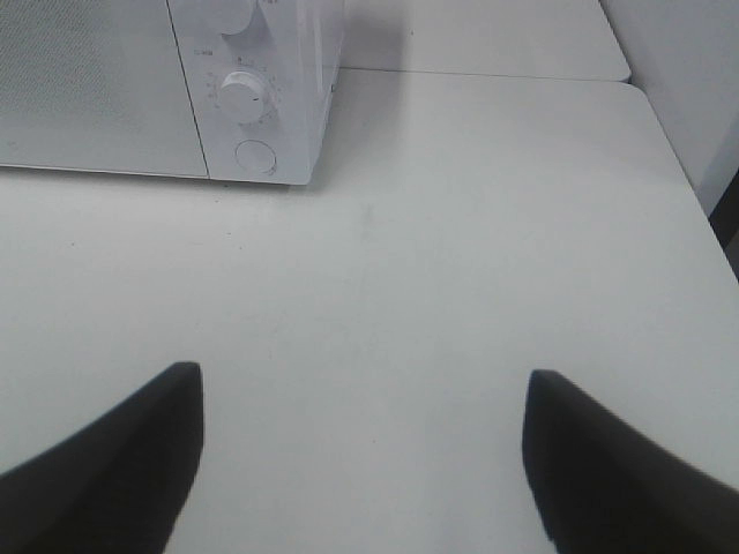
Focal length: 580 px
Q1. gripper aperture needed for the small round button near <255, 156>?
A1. 3.4cm

